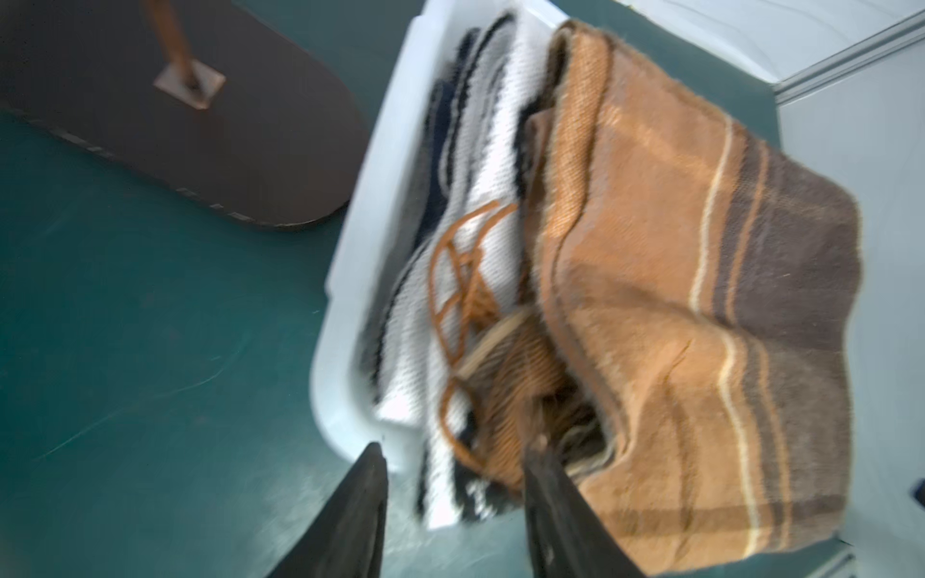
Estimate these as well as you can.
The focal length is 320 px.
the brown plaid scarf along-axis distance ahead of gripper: 4.2 inches
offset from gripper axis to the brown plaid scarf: Right by 5.3 inches / up by 0.5 inches
